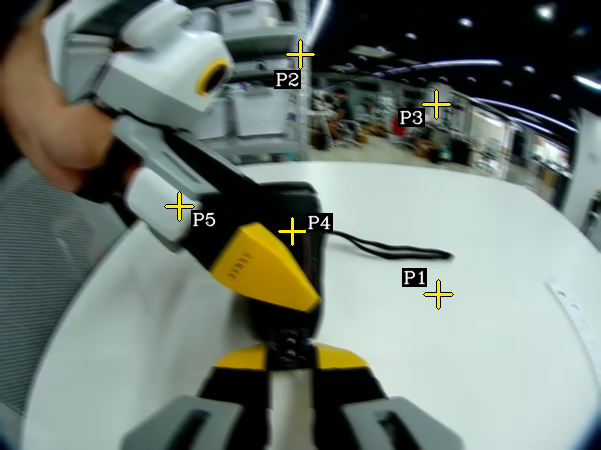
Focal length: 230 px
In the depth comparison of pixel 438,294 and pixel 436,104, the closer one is pixel 438,294.
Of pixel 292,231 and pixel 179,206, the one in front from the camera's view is pixel 179,206.
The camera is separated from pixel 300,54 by 73.8 centimeters.
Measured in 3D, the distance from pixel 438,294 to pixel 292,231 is 14.1 centimeters.
